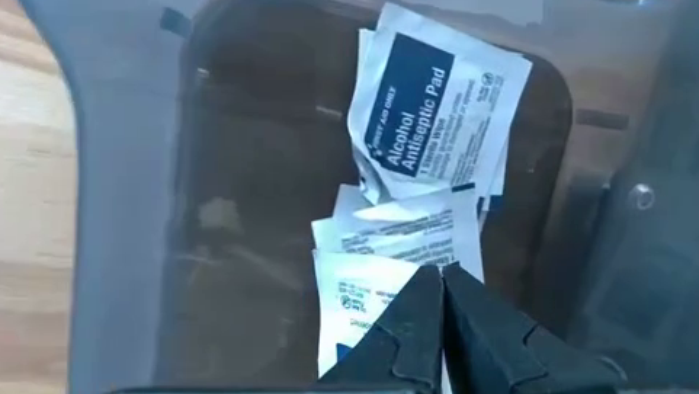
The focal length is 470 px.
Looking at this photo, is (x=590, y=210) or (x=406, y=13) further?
(x=590, y=210)

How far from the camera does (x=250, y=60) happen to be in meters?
0.13

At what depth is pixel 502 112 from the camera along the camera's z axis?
0.15 m

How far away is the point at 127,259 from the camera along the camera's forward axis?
14.4cm

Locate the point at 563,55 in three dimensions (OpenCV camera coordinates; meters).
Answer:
(0.072, -0.047, 0.151)

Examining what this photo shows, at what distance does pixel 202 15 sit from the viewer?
0.430ft

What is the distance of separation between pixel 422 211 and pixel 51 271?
0.351 ft

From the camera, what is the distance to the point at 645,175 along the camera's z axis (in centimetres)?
16.0

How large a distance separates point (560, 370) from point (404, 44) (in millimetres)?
103

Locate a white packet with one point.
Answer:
(400, 231)

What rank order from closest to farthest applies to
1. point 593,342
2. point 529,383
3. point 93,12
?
point 529,383
point 93,12
point 593,342

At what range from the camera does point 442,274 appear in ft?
0.32

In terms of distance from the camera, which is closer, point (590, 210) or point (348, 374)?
point (348, 374)

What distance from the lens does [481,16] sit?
5.62 inches

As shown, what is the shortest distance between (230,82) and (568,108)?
11.0 centimetres

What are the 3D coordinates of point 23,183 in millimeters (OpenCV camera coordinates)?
(-85, -3, 133)

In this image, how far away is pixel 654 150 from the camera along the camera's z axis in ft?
0.52

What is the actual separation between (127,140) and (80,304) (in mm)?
51
